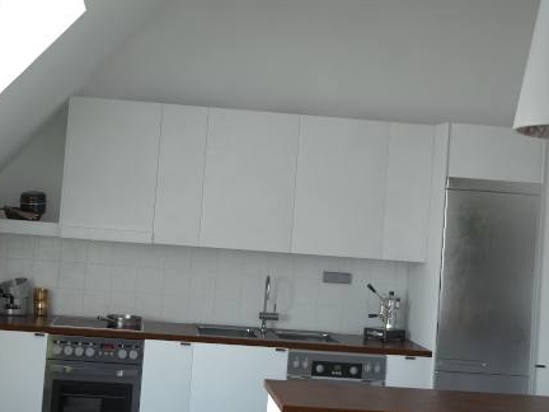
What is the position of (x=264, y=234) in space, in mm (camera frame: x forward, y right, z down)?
(7333, -63, 183)

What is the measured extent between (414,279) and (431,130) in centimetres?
104

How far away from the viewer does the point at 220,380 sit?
7016 mm

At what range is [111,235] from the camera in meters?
7.20

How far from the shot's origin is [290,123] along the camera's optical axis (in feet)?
24.1

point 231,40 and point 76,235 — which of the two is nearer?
point 76,235

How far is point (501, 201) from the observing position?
23.6 ft

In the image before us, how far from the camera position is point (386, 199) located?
7.42m

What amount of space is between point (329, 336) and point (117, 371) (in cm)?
157

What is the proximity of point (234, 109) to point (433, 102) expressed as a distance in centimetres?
152

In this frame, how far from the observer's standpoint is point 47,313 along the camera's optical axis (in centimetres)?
751

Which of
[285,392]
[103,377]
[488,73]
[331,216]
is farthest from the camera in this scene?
[488,73]

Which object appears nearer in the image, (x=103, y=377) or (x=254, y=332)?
(x=103, y=377)

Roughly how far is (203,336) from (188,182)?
994mm

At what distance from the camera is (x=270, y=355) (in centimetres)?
705

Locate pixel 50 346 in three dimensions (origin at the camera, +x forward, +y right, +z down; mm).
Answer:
(6896, -1367, 853)

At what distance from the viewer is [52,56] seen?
5.50 metres

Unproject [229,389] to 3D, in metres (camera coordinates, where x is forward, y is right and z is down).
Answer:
(7.02, -0.28, 1.13)

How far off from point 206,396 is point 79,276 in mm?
1305

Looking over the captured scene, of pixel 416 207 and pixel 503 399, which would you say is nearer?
pixel 503 399

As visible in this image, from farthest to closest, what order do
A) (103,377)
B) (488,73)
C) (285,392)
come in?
1. (488,73)
2. (103,377)
3. (285,392)

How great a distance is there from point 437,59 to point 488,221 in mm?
1379

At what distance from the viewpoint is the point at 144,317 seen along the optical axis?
7.70 metres
